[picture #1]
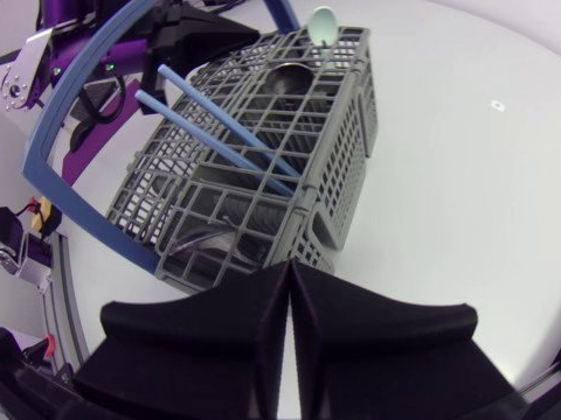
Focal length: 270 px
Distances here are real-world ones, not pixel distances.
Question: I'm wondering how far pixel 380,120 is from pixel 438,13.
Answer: 339 millimeters

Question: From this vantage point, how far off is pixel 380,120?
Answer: 269 millimeters

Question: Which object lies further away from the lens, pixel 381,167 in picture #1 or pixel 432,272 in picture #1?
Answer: pixel 381,167 in picture #1

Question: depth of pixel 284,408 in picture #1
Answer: 176 millimeters

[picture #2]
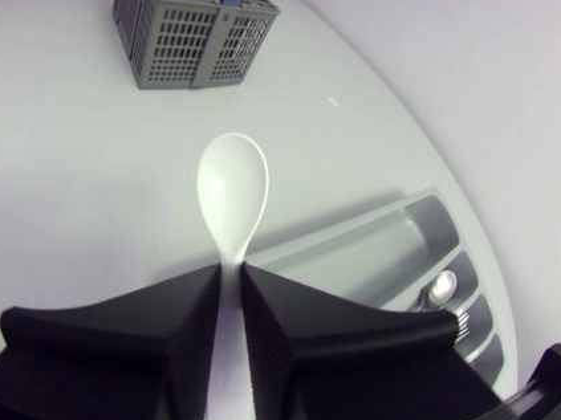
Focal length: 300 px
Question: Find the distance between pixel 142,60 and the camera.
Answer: 262 millimeters

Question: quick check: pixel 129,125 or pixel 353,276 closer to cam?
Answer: pixel 129,125

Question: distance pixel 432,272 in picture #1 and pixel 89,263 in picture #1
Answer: 463 millimeters

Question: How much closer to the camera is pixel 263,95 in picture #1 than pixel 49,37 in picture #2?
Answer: 100 millimeters

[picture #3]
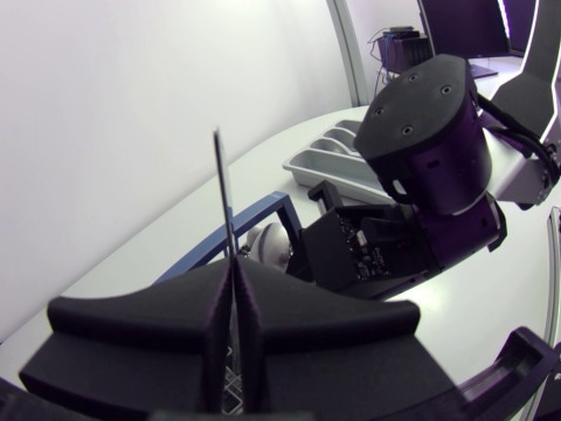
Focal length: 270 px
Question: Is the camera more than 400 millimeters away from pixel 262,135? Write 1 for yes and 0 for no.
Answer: 1

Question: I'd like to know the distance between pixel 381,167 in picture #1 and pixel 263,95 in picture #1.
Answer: 141 millimeters

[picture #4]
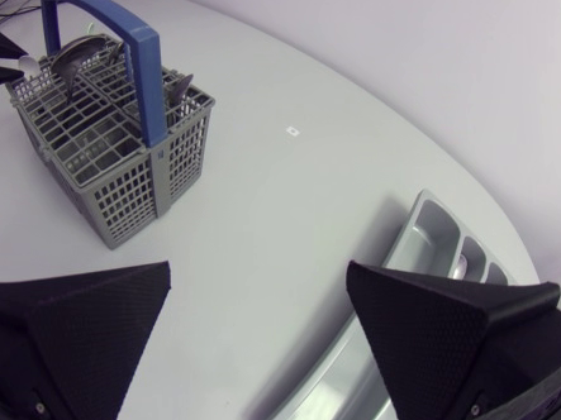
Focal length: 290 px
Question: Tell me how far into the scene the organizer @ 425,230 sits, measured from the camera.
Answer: 391 millimeters

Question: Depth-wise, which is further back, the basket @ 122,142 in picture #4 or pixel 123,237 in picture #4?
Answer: pixel 123,237 in picture #4

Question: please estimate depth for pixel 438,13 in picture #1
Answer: 334 millimeters

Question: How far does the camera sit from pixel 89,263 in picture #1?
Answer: 345 millimeters

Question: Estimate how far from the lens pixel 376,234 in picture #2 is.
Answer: 352 millimeters

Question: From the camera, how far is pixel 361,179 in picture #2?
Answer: 396 millimeters

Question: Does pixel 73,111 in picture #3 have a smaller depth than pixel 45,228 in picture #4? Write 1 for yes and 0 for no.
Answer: 0

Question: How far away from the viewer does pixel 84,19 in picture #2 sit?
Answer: 309 millimeters

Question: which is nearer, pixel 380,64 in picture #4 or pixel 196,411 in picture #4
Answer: pixel 196,411 in picture #4

